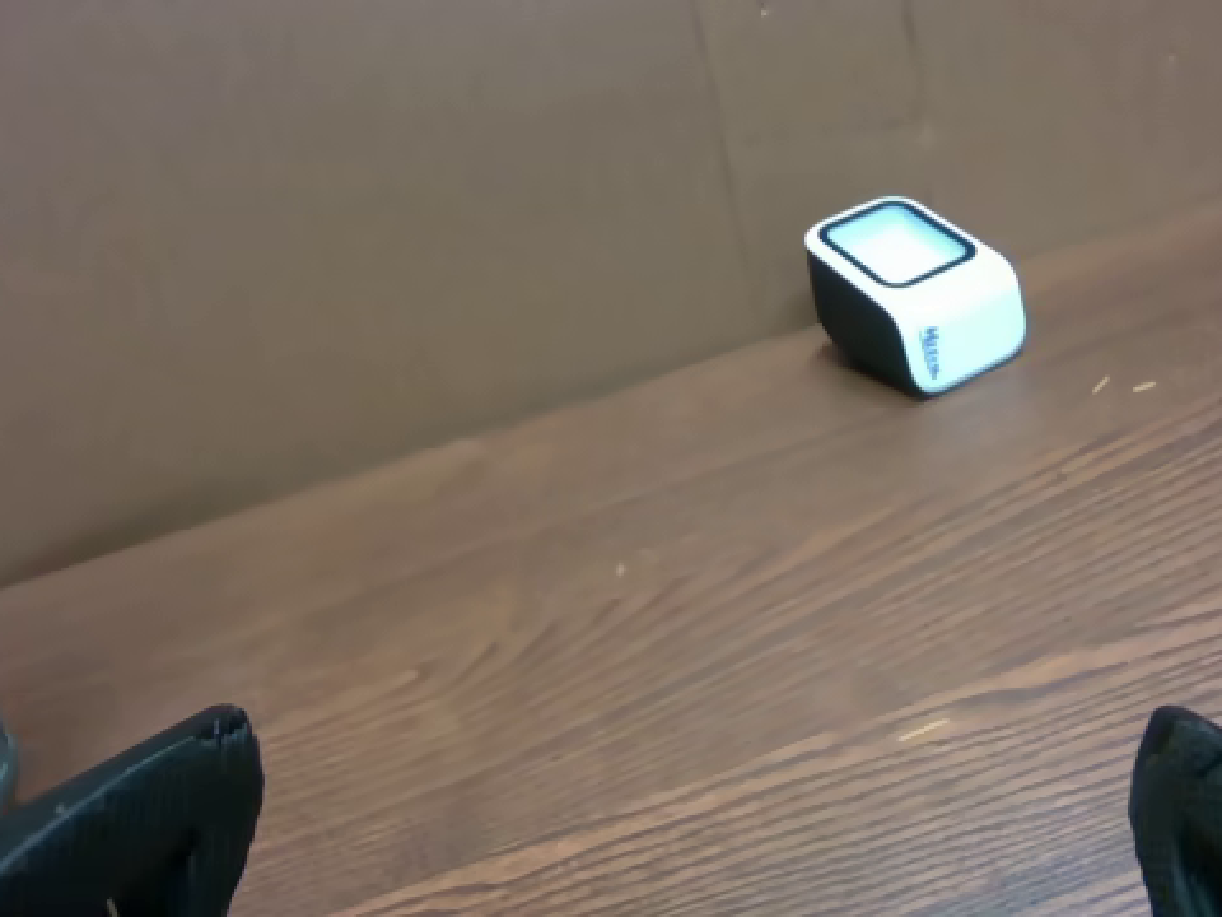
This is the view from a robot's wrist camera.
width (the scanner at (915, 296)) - 4.6 in
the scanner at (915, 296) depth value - 19.1 in
